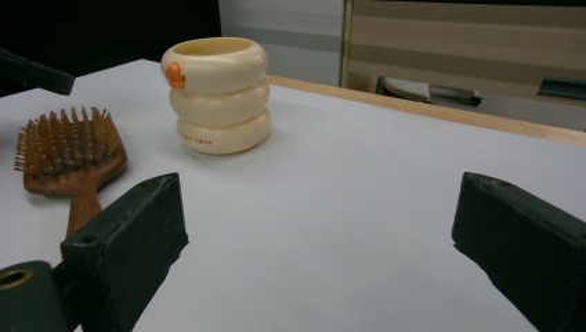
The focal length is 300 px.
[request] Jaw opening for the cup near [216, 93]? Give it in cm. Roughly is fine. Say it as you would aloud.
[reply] ten centimetres
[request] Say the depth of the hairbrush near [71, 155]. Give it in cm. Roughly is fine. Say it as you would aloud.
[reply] twenty-seven centimetres
